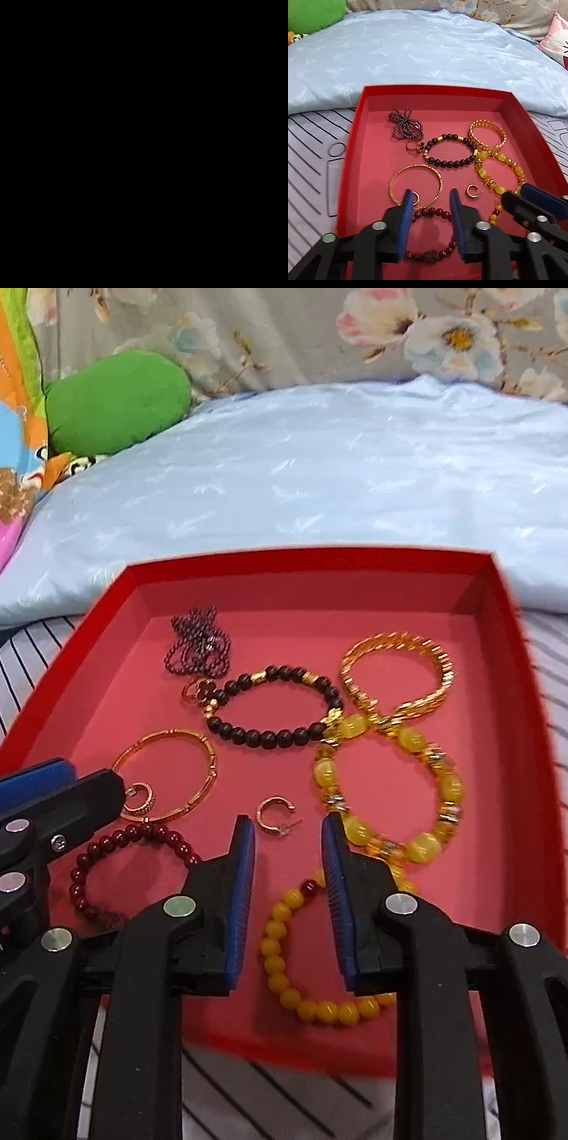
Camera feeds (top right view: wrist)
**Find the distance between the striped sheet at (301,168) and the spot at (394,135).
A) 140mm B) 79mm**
A

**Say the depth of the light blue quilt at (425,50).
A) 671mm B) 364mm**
B

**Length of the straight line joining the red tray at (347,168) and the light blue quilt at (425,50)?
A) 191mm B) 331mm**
B

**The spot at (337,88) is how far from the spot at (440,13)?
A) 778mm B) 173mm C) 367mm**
A

